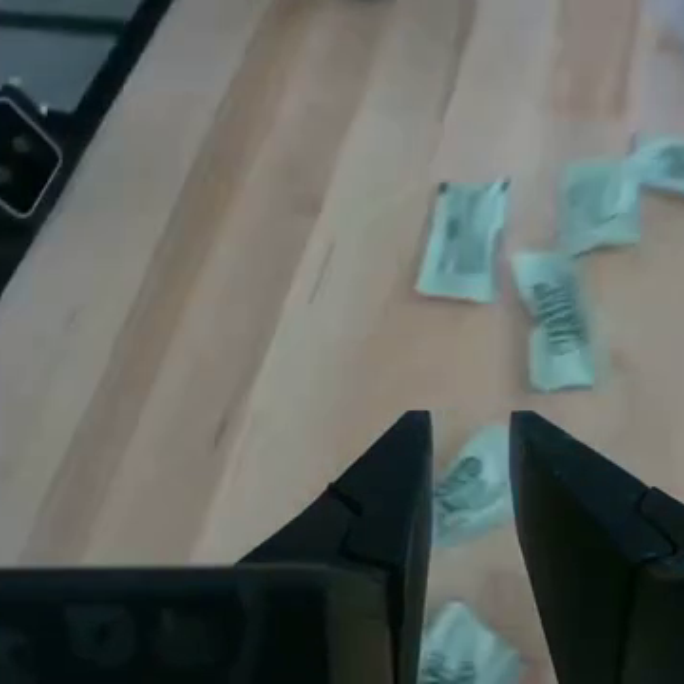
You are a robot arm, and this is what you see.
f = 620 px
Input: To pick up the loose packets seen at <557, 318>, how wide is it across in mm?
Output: 22mm
